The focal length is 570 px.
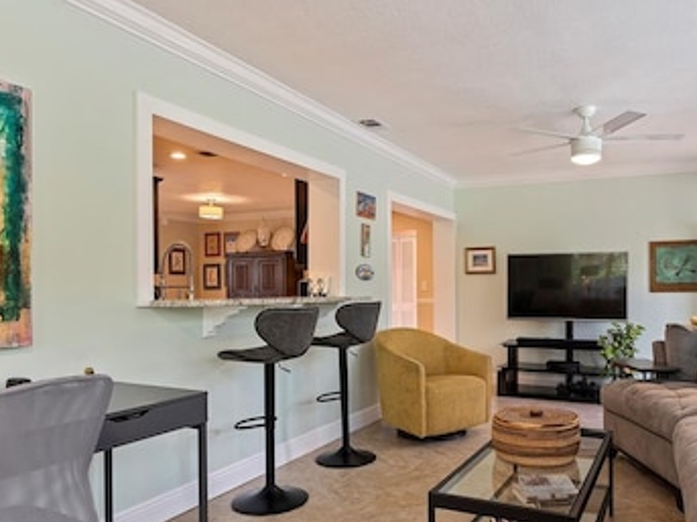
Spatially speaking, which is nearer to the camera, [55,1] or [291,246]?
[55,1]

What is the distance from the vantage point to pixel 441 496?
196cm

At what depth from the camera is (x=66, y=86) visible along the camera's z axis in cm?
261

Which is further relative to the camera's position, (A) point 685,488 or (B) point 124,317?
(B) point 124,317

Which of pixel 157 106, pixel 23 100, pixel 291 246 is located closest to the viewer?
pixel 23 100

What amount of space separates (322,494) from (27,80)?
96.8 inches

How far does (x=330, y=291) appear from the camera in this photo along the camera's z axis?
174 inches

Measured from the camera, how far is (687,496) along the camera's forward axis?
1929mm

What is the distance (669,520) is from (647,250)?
381cm

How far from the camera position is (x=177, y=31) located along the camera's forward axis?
3027 millimetres

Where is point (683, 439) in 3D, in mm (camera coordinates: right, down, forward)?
(1523, 810, 2398)

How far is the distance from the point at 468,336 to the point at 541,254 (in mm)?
1314

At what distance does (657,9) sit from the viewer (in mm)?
2550

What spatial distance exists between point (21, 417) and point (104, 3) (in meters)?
1.93

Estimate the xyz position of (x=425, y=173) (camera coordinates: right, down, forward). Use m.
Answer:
(0.84, -0.91, 5.96)

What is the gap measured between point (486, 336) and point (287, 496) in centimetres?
398

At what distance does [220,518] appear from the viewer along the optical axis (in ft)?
9.63

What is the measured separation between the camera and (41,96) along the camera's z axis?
98.8 inches

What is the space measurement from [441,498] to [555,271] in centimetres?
455

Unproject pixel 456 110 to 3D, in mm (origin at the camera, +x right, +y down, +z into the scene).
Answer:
(800, -1082, 4116)

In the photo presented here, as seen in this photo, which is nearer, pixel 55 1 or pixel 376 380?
pixel 55 1

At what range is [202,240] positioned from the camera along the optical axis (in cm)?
1008

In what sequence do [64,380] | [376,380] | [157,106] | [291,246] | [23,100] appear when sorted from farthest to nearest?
[291,246] > [376,380] > [157,106] > [23,100] > [64,380]
